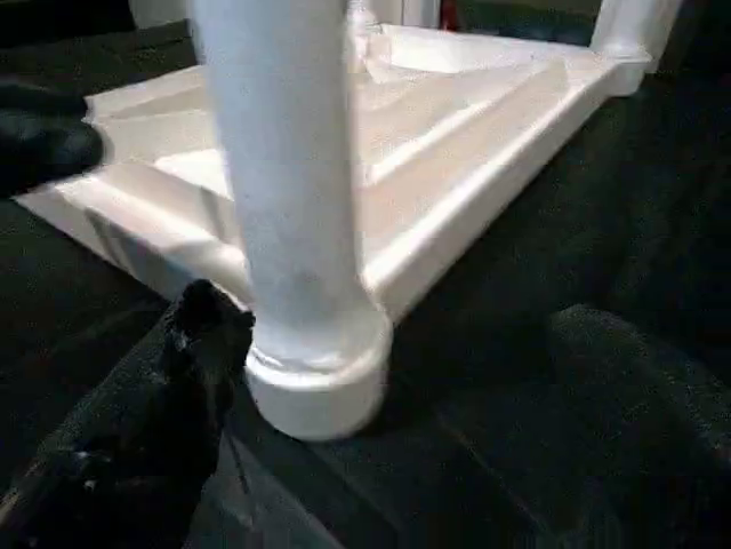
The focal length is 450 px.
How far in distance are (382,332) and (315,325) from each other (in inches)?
1.08

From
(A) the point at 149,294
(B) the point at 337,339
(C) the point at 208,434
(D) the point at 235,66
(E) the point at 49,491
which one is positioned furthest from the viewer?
(A) the point at 149,294

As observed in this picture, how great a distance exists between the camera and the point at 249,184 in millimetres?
130

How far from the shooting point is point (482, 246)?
26.9 centimetres

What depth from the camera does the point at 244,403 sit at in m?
0.18

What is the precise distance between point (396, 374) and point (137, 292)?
144 millimetres

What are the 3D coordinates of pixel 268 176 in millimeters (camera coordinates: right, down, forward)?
(-27, -28, 127)

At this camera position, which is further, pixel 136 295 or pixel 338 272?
pixel 136 295

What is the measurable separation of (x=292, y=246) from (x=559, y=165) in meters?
0.29

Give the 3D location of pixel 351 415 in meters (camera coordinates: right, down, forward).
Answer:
(-0.005, 0.051, 0.167)

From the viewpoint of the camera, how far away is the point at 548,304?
0.23m

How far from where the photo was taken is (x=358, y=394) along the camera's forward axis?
0.16 m

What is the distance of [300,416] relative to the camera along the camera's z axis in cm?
16.3

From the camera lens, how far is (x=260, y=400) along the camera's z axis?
0.551ft

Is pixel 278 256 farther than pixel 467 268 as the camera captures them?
No

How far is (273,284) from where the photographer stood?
0.484 ft

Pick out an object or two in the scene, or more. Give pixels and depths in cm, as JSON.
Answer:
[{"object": "socket", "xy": [314, 384], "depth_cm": 15.6}]
